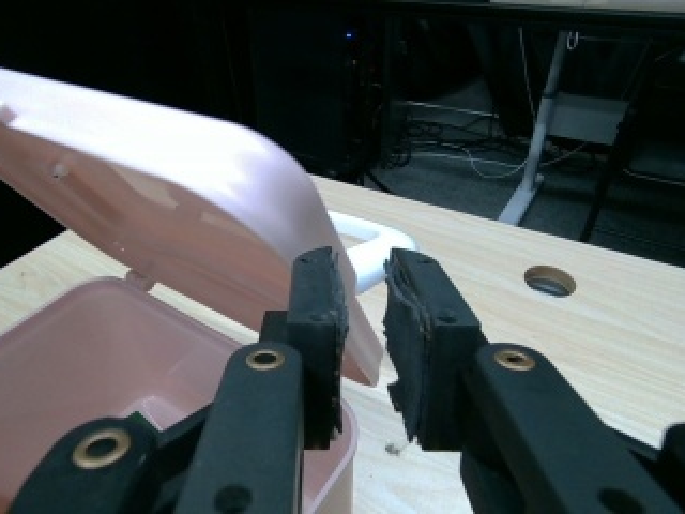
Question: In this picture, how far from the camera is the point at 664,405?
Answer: Approximately 37 cm.

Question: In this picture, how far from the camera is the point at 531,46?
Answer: Approximately 158 cm.

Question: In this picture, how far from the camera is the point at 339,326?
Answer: Approximately 8 cm.

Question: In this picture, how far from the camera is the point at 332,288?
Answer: Approximately 8 cm.

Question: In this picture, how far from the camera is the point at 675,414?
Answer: Approximately 36 cm.

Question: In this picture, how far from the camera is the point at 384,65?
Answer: Approximately 162 cm.

